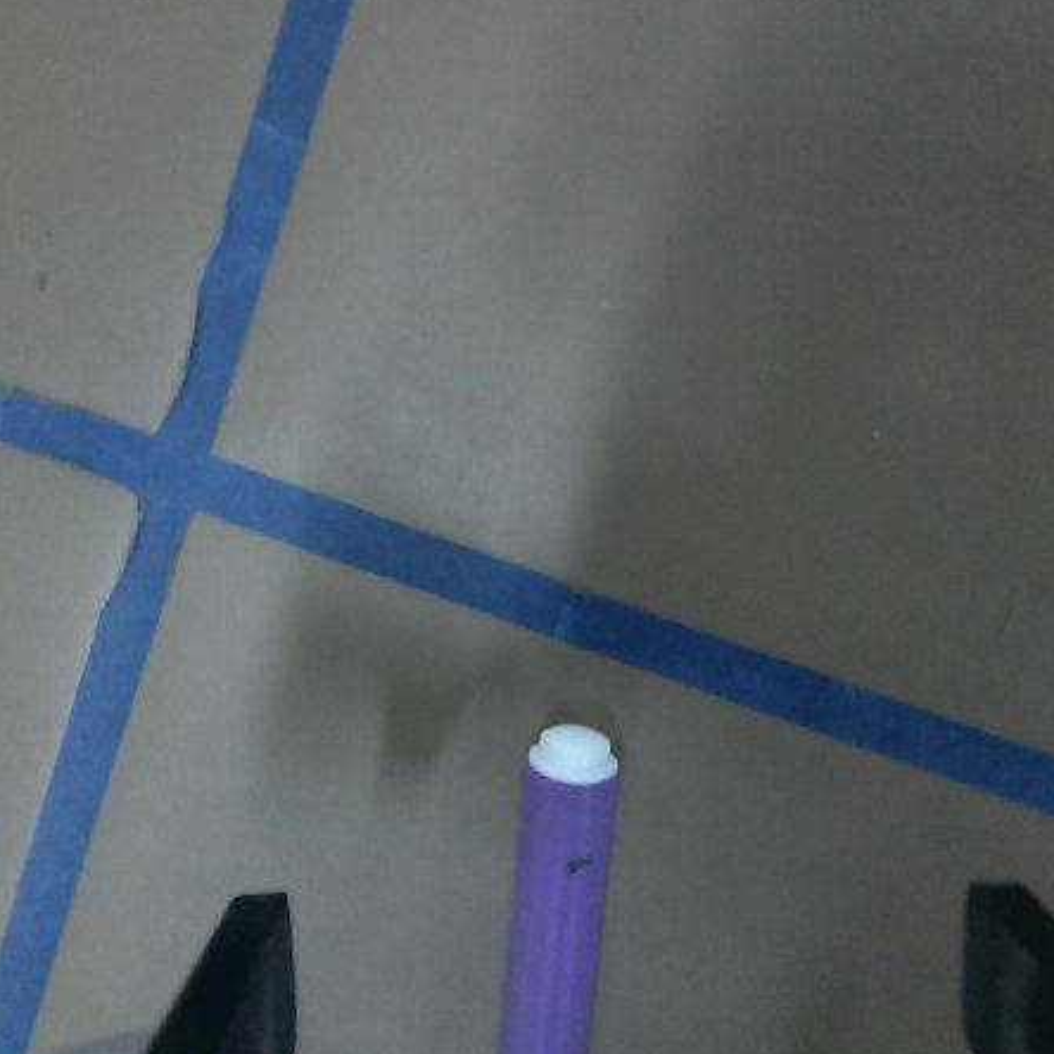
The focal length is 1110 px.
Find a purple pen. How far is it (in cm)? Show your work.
Position in the image: (573, 765)
Endpoints: (517, 902), (604, 911)
Apparent size = √((604 − 517)² + (911 − 902)²) = 87 px
Physical size ≈ 1.5 cm
Distance from the camera = focal length × physical size / apparent size = 1110 × 1.5 / 87 = 19.1 cm
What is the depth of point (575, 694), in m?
0.201
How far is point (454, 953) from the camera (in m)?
0.212
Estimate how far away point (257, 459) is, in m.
0.197
